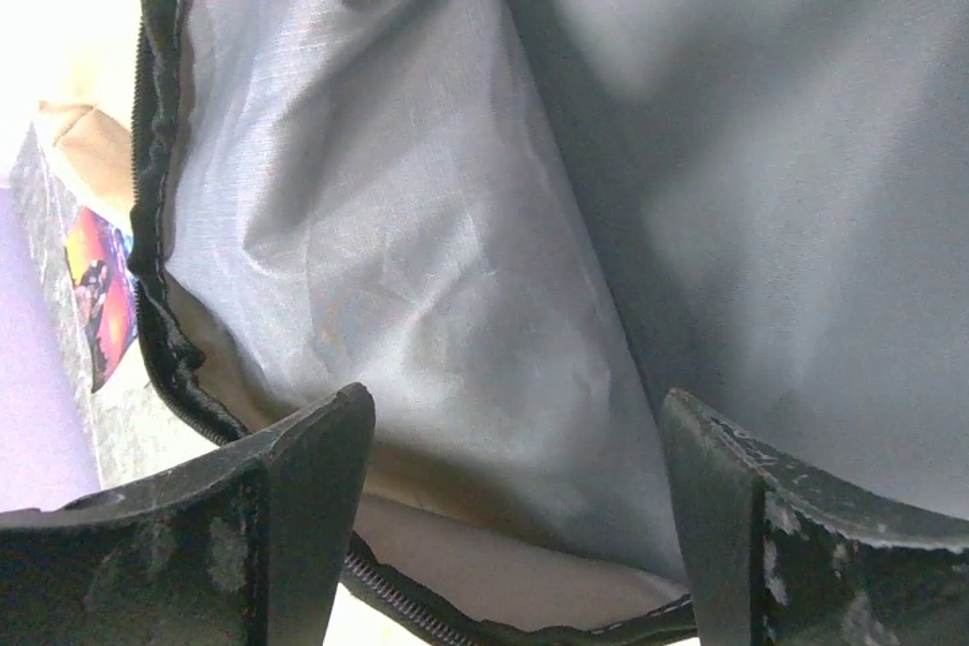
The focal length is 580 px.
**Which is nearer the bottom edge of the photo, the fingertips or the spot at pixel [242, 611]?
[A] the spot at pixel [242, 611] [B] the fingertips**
A

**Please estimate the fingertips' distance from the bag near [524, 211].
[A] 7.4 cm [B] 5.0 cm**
B

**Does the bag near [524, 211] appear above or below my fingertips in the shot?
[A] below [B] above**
B

